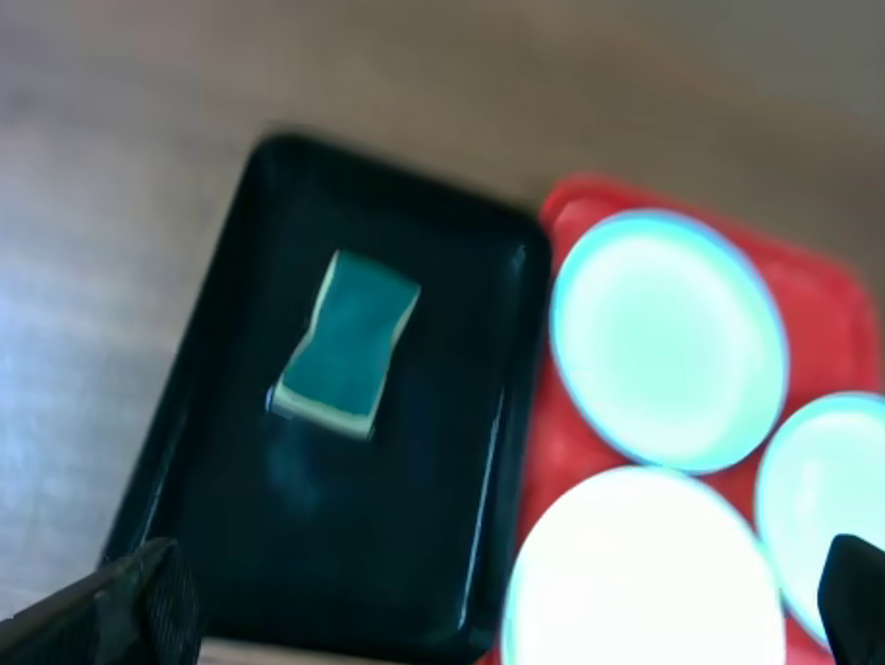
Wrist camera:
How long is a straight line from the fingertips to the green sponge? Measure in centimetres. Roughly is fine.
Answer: 26
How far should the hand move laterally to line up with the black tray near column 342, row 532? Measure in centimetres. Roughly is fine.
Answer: 9 left
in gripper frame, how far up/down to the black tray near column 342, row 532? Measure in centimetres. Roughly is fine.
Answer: 17 down
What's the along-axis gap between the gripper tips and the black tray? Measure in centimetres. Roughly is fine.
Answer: 19
